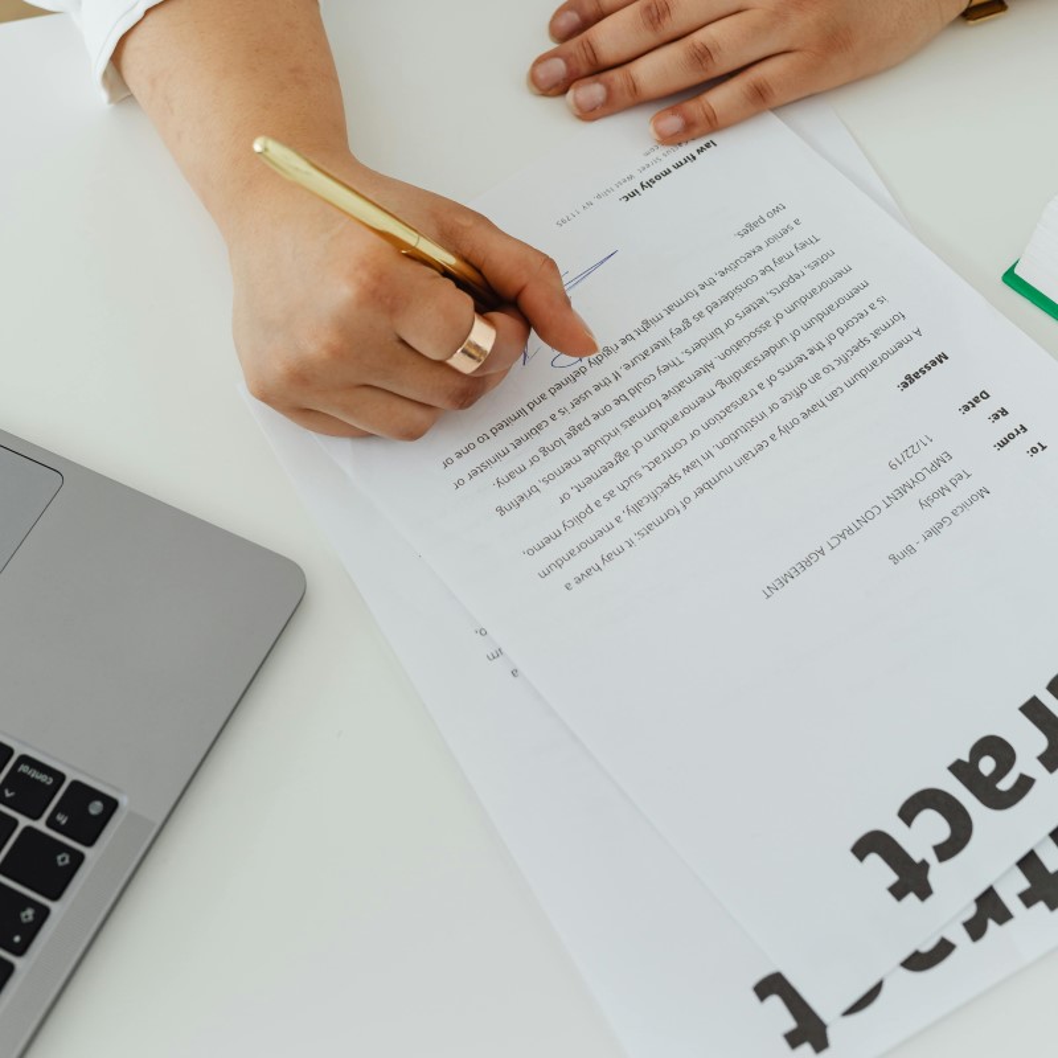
width (the keyboard key @ (82, 813)) (meters) = 0.020
